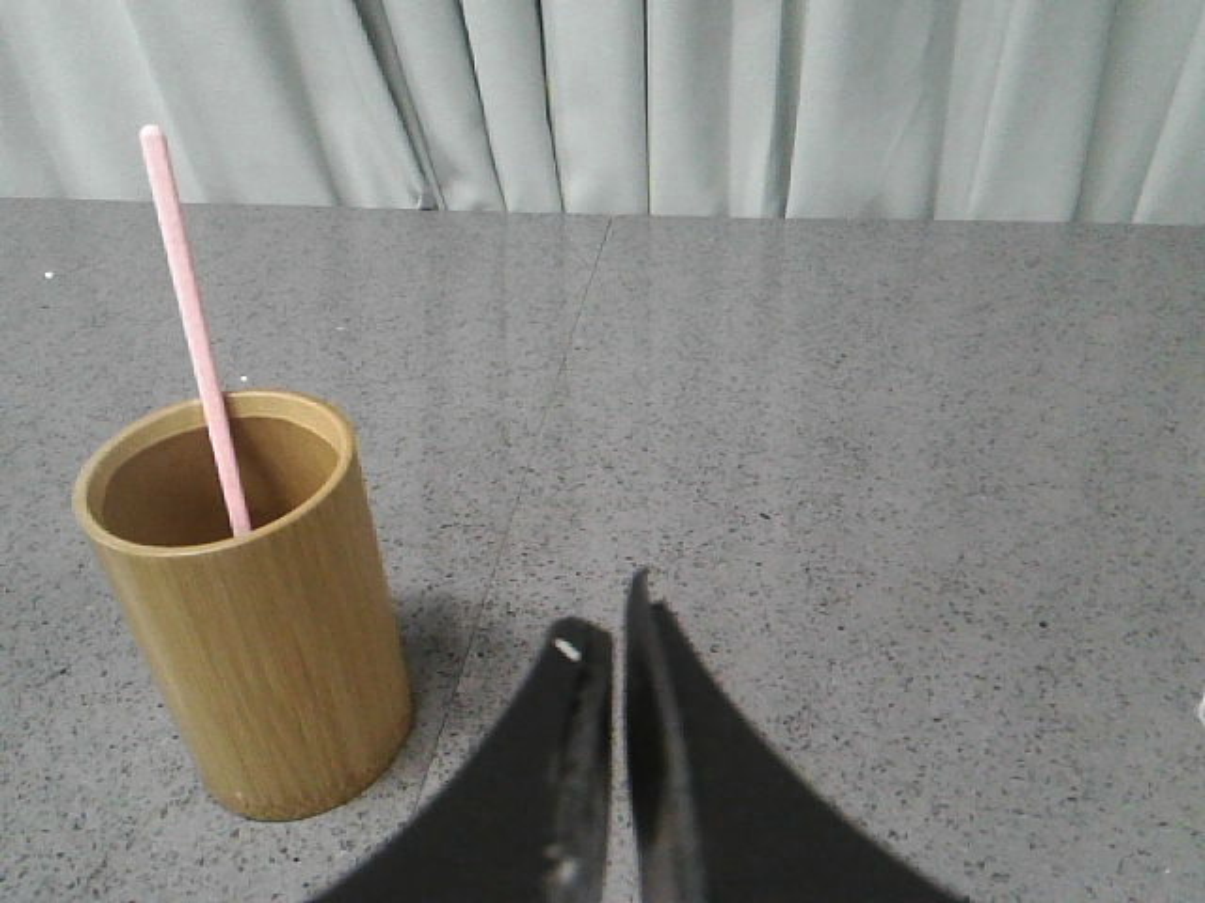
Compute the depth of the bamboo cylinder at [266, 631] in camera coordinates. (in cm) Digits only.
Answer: 28
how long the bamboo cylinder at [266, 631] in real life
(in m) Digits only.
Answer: 0.15
